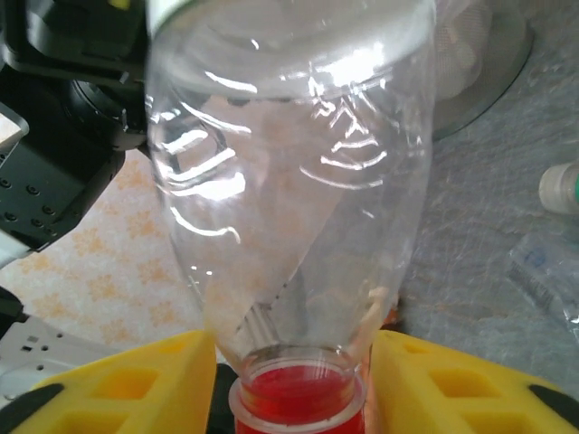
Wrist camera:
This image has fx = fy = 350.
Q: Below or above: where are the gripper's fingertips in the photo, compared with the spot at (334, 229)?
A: below
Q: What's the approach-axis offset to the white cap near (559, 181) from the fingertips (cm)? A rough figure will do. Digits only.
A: 19
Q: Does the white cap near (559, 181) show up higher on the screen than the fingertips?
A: yes
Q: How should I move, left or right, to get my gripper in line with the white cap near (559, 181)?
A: right
